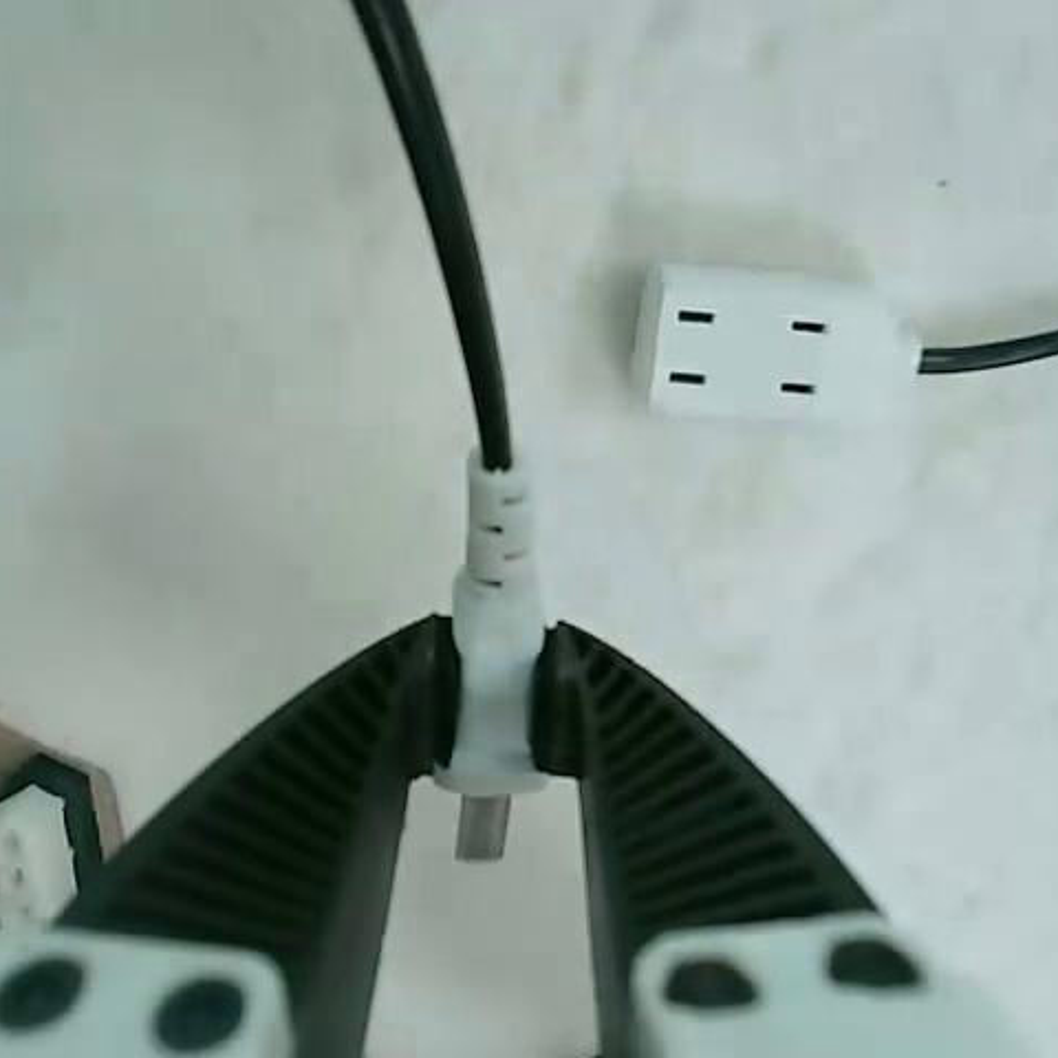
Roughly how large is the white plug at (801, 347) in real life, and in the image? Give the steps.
Physical size ≈ 5.5 cm
Endpoints: (637, 335), (918, 357)
Size in pixels = √((918 - 637)² + (357 - 335)²) = 282 px
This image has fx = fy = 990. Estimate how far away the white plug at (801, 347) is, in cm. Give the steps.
Distance = focal length × physical size / size in pixels = 990 × 5.5 / 282 = 19.3 cm
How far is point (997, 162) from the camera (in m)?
0.192
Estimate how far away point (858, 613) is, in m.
0.229
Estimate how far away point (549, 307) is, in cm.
20.4
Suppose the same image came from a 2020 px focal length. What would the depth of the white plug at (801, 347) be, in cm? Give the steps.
Distance = focal length × physical size / size in pixels = 2020 × 5.5 / 282 = 39.4 cm
